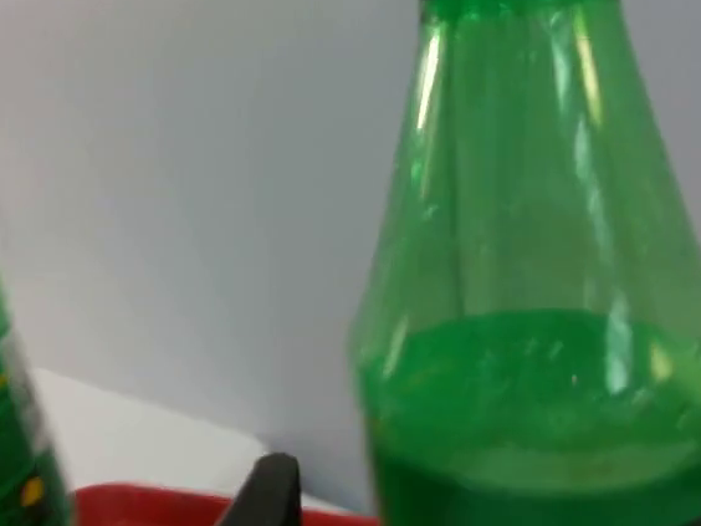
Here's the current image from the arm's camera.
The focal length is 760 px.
Input: Check which of the spot at pixel (178,37) and the spot at pixel (55,156) is farther from the camera.
Output: the spot at pixel (55,156)
Input: In this image, is the spot at pixel (194,25) over 600 mm away from the camera?
Output: no
Input: Between the spot at pixel (639,90) and the spot at pixel (349,409), which is at greater depth?
Output: the spot at pixel (349,409)
